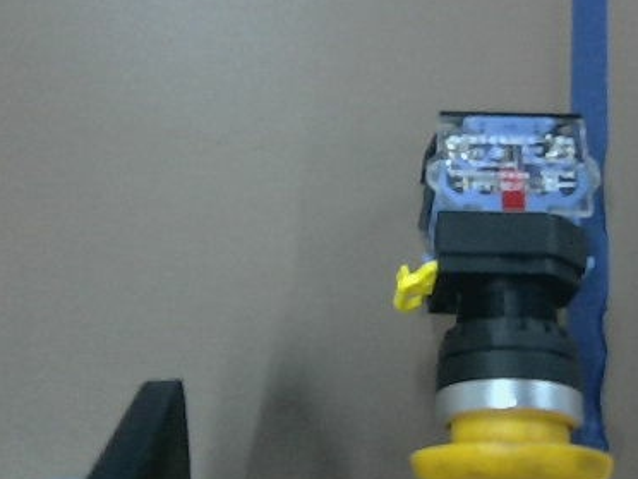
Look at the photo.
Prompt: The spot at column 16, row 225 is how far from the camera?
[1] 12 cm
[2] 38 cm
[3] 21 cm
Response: 3

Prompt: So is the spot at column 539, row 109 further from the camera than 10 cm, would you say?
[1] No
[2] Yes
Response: 2

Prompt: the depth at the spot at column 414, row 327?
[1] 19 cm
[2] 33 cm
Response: 1

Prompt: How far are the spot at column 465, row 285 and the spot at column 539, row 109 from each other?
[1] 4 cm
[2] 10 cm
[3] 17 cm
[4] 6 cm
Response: 4

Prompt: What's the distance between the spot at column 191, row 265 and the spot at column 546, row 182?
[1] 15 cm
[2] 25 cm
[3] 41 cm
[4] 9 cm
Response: 4

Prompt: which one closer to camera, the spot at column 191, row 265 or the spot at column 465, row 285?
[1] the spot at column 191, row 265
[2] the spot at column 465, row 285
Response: 2

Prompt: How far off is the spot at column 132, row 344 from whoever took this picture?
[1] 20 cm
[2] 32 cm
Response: 1

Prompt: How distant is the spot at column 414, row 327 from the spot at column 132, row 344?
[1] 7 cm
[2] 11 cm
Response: 1

